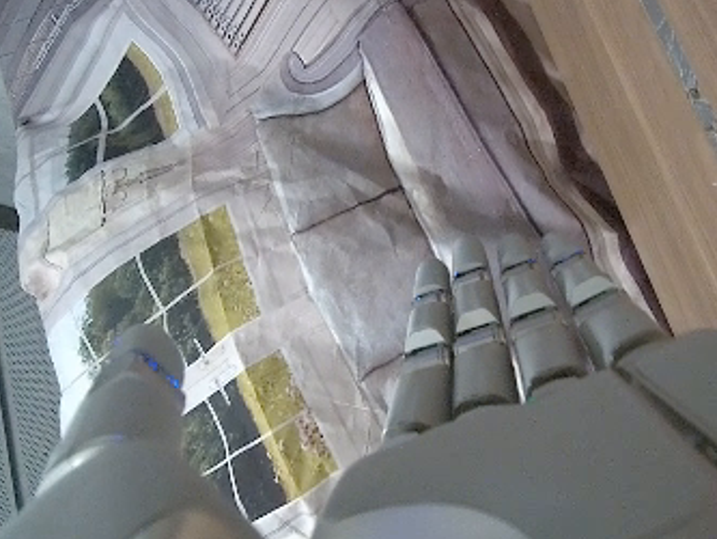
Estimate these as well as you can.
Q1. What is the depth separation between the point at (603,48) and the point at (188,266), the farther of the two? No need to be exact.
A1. Roughly 23 cm.

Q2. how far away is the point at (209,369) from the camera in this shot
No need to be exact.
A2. That's 60 cm.

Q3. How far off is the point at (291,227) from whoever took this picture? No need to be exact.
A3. 61 cm or so.

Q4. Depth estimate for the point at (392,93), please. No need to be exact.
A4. About 62 cm from the camera.

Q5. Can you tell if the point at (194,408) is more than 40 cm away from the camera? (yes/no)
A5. Yes

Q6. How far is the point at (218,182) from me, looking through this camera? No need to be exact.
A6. The point at (218,182) sits about 66 cm away.

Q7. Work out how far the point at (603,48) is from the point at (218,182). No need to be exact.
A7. Straight line: 47 cm.

